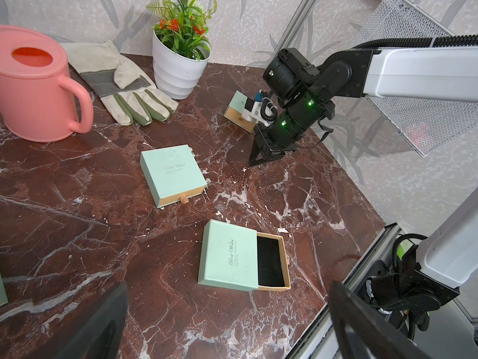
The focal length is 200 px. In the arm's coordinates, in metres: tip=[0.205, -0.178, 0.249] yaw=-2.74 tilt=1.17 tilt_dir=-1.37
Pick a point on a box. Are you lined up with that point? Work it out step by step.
Box: at (243, 262)
Spot straight below the gripper: (152, 326)
Offset right in the picture ≈ 0.122 m
Offset up in the picture ≈ 0.082 m
Picture right, in the arm's axes = (cos(yaw), sin(yaw)) = (cos(-2.74), sin(-2.74)) = (-0.920, -0.391)
Picture up, in the arm's axes = (-sin(yaw), cos(yaw)) = (0.391, -0.920)
Move = offset right × picture right + offset up × picture up = 0.122 × (-0.920, -0.391) + 0.082 × (0.391, -0.920) = (-0.080, -0.123) m
Target = tip + move = (0.205, -0.178) + (-0.080, -0.123) = (0.125, -0.301) m
Distance to move = √((-0.080)² + (-0.123)²) = 0.147 m
Lined up (within 0.02 m)? 0.147 ≥ 0.02, so no
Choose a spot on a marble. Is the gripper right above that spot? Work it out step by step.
Marble: at (60, 199)
Spot straight below the gripper: (152, 326)
Offset right in the picture ≈ -0.163 m
Offset up in the picture ≈ 0.142 m
Picture right, in the arm's axes = (cos(yaw), sin(yaw)) = (cos(-2.74), sin(-2.74)) = (-0.920, -0.391)
Picture up, in the arm's axes = (-sin(yaw), cos(yaw)) = (0.391, -0.920)
Move = offset right × picture right + offset up × picture up = -0.163 × (-0.920, -0.391) + 0.142 × (0.391, -0.920) = (0.205, -0.067) m
Target = tip + move = (0.205, -0.178) + (0.205, -0.067) = (0.410, -0.245) m
Distance to move = √(0.205² + (-0.067)²) = 0.216 m
Lined up (within 0.02 m)? 0.216 ≥ 0.02, so no
